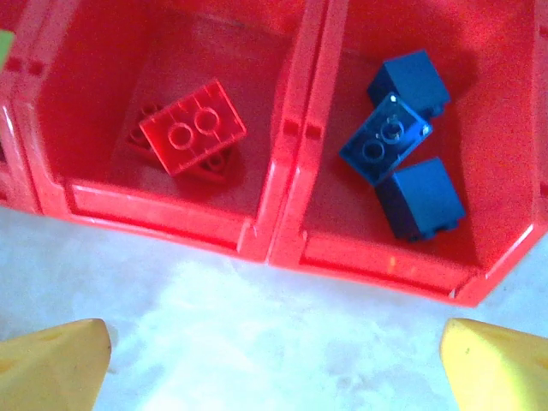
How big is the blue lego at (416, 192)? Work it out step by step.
Actual size ~ 4.3 cm
Edges: (405, 167), (434, 234)
Apparent size = sqrt((434 - 405)**2 + (234 - 167)**2) = 73 px
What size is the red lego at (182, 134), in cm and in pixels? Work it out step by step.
Actual size ~ 4.7 cm
Edges: (154, 151), (232, 107)
Apparent size = sqrt((232 - 154)**2 + (151 - 107)**2) = 90 px
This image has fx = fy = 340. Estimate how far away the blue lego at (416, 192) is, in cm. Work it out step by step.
Distance from the camera = focal length * actual size / apparent size = 340 * 4.3 / 73 = 20.0 cm
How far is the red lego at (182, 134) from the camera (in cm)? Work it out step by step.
Distance from the camera = focal length * actual size / apparent size = 340 * 4.7 / 90 = 17.8 cm
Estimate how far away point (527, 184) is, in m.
0.16
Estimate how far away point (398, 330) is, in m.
0.21
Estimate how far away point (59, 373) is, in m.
0.07
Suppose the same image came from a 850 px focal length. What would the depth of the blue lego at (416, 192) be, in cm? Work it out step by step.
Distance from the camera = focal length * actual size / apparent size = 850 * 4.3 / 73 = 50.1 cm
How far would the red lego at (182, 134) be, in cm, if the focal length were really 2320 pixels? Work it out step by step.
Distance from the camera = focal length * actual size / apparent size = 2320 * 4.7 / 90 = 121.2 cm
